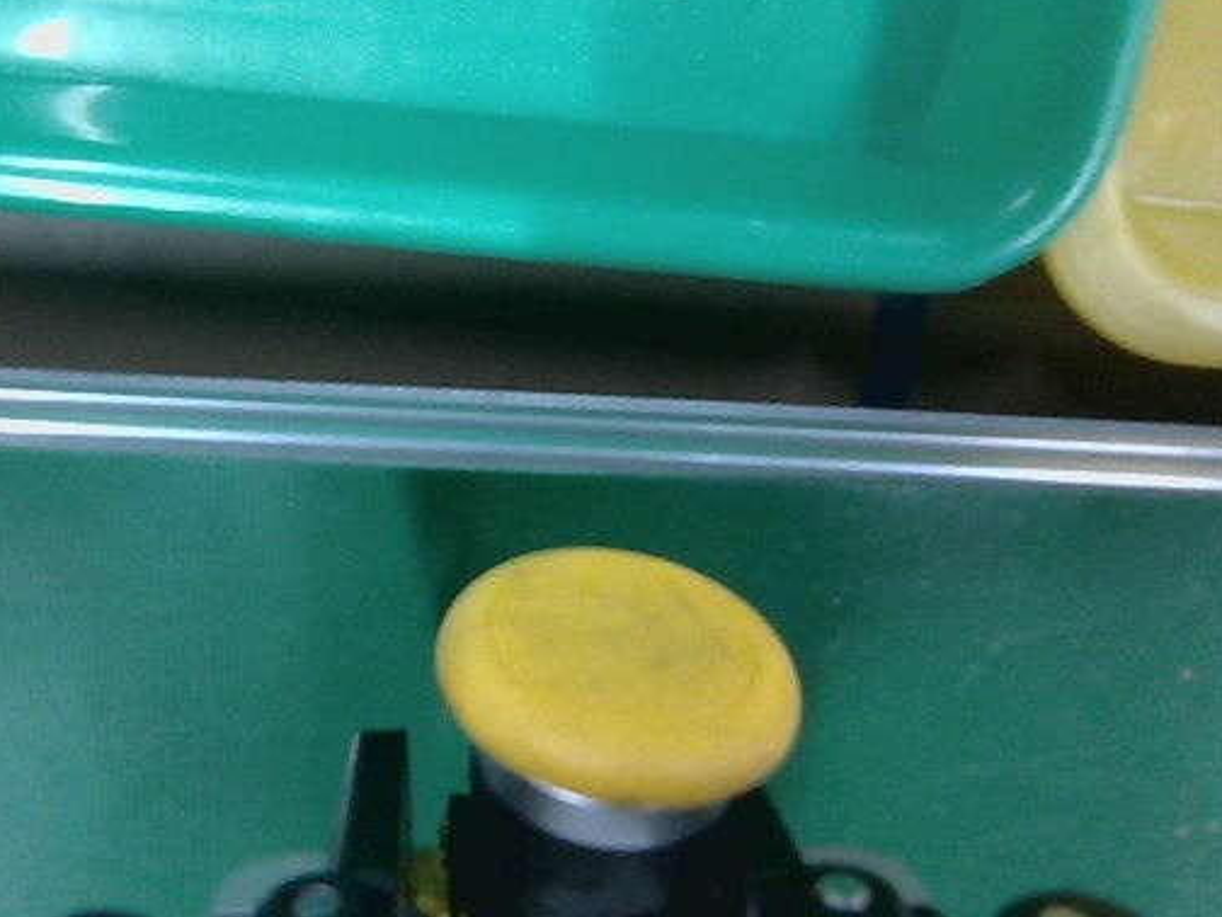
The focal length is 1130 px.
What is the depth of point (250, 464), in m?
0.160
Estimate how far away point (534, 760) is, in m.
0.118
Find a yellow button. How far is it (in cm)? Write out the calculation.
Pixel: (614, 678)
Edge pixels: (445, 622), (797, 731)
Size in pixels = √((797 − 445)² + (731 − 622)²) = 368 px
Actual size ≈ 4.1 cm
Depth = focal length × actual size / size in pixels = 1130 × 4.1 / 368 = 12.6 cm
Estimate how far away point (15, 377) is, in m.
0.171
